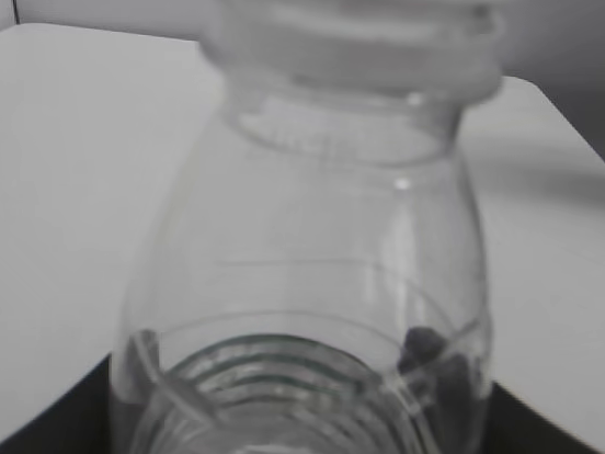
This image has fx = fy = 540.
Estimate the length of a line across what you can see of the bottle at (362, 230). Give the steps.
True size ≈ 18.8 cm
Endpoints: (164, 211), (484, 242)
Size in the image = √((484 − 164)² + (242 − 211)²) = 321 px
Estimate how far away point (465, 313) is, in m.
0.264
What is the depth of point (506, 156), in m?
0.427
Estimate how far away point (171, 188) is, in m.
0.338
